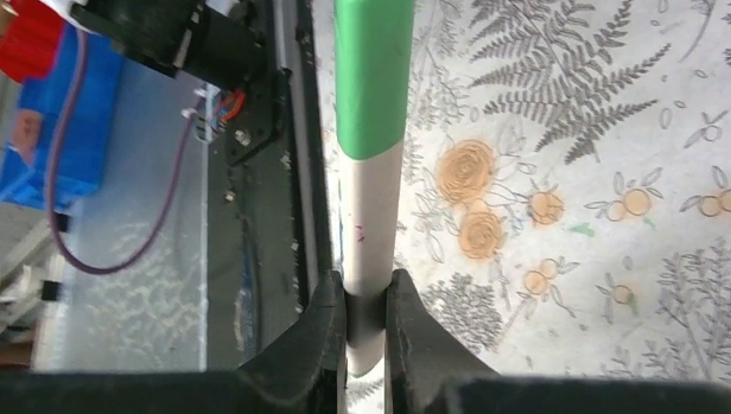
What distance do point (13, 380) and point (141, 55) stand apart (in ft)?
1.402

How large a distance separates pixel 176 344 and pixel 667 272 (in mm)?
411

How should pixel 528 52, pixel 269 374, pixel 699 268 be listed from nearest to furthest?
pixel 269 374, pixel 699 268, pixel 528 52

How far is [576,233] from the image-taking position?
0.820 feet

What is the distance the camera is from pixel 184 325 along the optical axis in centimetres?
47.1

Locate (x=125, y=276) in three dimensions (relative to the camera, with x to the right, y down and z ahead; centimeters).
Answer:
(-27.7, 8.1, 59.2)

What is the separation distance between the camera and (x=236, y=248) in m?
0.443

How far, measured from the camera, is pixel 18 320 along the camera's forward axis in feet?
2.605

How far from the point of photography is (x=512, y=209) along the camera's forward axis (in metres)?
0.277

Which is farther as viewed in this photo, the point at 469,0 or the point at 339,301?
the point at 469,0

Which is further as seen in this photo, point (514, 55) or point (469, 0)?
point (469, 0)

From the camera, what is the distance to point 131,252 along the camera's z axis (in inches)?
23.54

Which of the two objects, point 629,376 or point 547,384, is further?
point 629,376

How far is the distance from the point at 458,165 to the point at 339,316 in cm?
21.5

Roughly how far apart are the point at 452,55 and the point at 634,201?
154 mm

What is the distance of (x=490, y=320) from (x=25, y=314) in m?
0.781

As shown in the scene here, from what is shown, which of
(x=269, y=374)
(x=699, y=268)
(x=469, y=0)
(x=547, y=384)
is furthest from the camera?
(x=469, y=0)

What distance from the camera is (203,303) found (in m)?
0.459

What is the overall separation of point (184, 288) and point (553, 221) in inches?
14.14

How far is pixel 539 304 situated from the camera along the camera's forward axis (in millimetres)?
253

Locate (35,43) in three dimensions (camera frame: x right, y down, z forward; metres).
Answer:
(-0.491, -0.243, 0.765)

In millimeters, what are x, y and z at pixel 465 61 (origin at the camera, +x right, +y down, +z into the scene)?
(64, -92, 326)

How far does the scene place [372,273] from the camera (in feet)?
0.386
